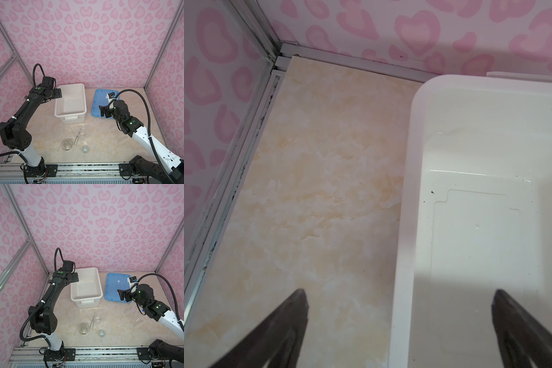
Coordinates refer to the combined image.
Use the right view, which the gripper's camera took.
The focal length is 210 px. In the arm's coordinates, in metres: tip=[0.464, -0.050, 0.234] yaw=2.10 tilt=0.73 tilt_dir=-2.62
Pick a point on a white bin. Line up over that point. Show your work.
White bin: at (406, 190)
Where the gripper would land: (395, 281)
Gap right in the image ≈ 0.008 m
Gap up in the image ≈ 0.060 m
Image right, in the arm's axes = (cos(yaw), sin(yaw)) = (cos(2.10), sin(2.10)) = (-0.505, 0.863)
Image up, in the arm's axes = (-sin(yaw), cos(yaw)) = (-0.863, -0.505)
Move = gap right × image right + gap up × image up = 0.008 × (-0.505, 0.863) + 0.060 × (-0.863, -0.505) = (-0.056, -0.023) m
Goal = tip + move = (0.464, -0.050) + (-0.056, -0.023) = (0.408, -0.073) m
Length of the move = √((-0.056)² + (-0.023)²) = 0.061 m
Lined up to begin with (within 0.02 m)? 0.061 ≥ 0.02, so no
